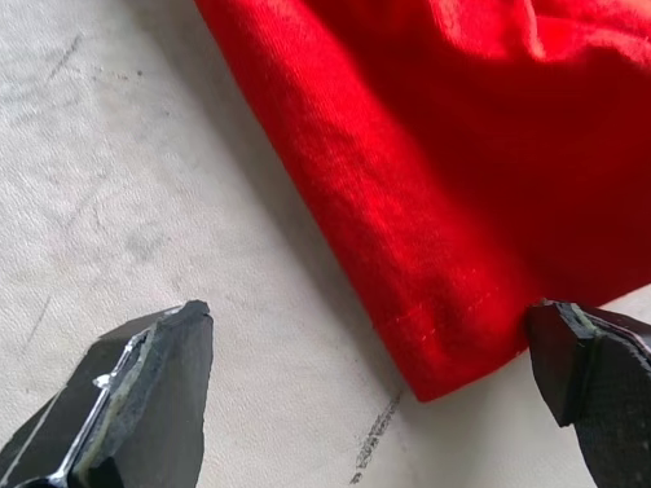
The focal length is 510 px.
<question>In the actual world, the point at 203,262 is how far from the point at 55,236? Roughly is fine.</question>
<answer>Around 3 centimeters, point to point.</answer>
<question>distance camera the point at 55,236
Roughly is fine.</question>
<answer>10 centimeters or so.</answer>
<question>In three-dimensional space, how far apart are the point at 316,285 and the point at 553,399? Roughly is fine.</question>
<answer>It's about 5 centimeters.</answer>
